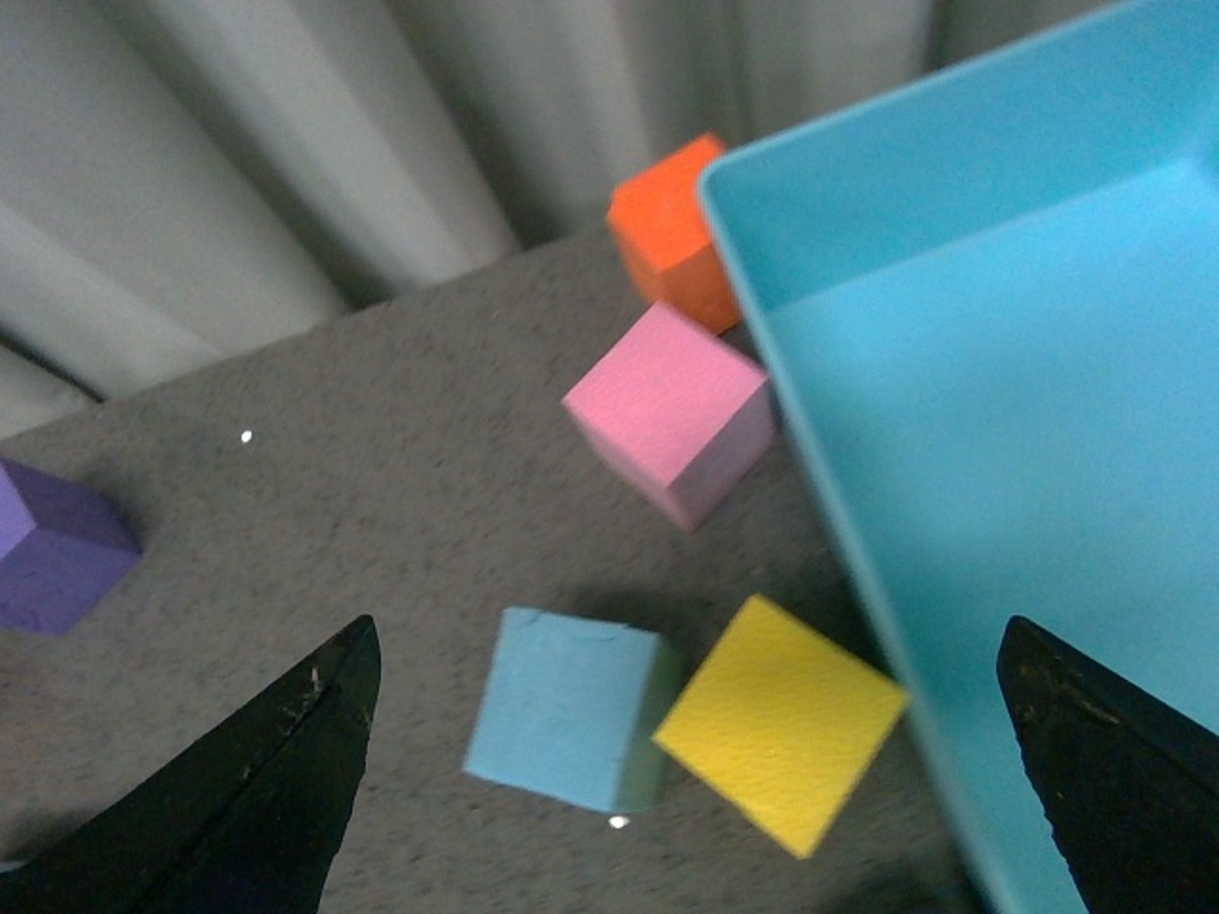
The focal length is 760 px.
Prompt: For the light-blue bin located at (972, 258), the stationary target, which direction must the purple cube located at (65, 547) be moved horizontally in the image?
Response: right

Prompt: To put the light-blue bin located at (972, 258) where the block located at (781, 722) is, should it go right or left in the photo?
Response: left

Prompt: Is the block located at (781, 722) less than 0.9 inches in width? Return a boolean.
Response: False

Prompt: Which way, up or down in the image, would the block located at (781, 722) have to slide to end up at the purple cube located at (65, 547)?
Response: up

